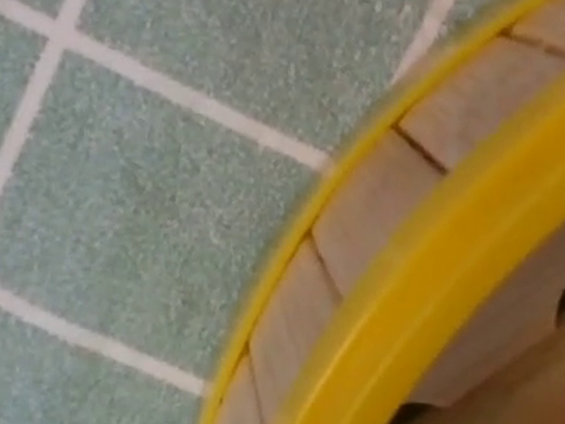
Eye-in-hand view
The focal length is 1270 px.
Q1. distance camera the point at (46, 79)
Measure in meters. Leave out the unit.
A1. 0.18

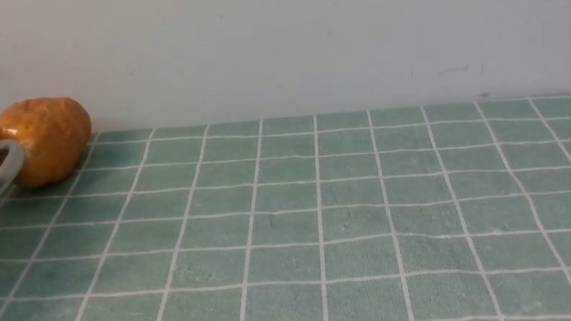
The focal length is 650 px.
Q2. distance camera the point at (445, 156)
Measure in meters. Leave out the unit.
A2. 0.50

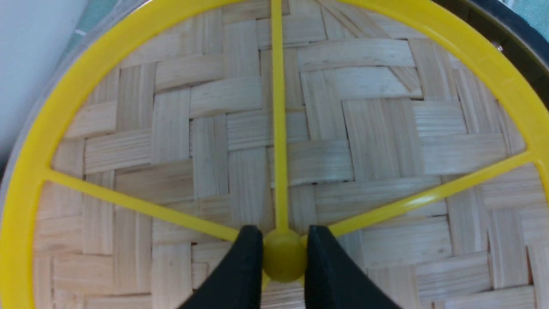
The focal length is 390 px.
Q3. distance camera the point at (486, 15)
Measure in meters. Leave out the unit.
A3. 0.16

